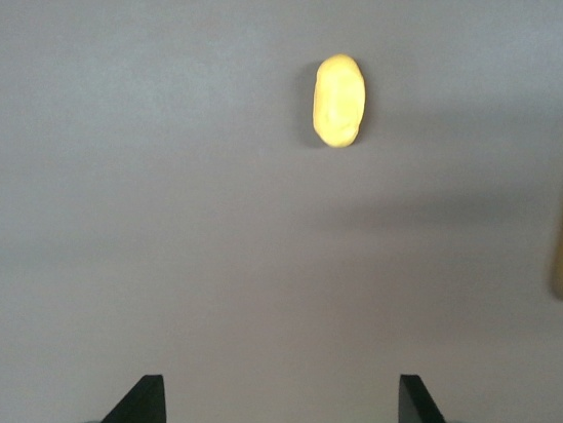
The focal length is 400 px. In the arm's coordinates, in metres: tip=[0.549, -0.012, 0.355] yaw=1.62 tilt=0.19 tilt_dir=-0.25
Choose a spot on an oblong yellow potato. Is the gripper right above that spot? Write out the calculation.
Oblong yellow potato: at (339, 92)
Spot straight below the gripper: (314, 225)
Gap right in the picture ≈ 0.029 m
Gap up in the picture ≈ 0.147 m
Picture right, in the arm's axes = (cos(yaw), sin(yaw)) = (cos(1.62), sin(1.62)) = (-0.049, 0.999)
Picture up, in the arm's axes = (-sin(yaw), cos(yaw)) = (-0.999, -0.049)
Move = gap right × picture right + gap up × picture up = 0.029 × (-0.049, 0.999) + 0.147 × (-0.999, -0.049) = (-0.148, 0.022) m
Target = tip + move = (0.549, -0.012) + (-0.148, 0.022) = (0.401, 0.010) m
Length of the move = √((-0.148)² + 0.022²) = 0.150 m
Lined up (within 0.02 m)? 0.150 ≥ 0.02, so no
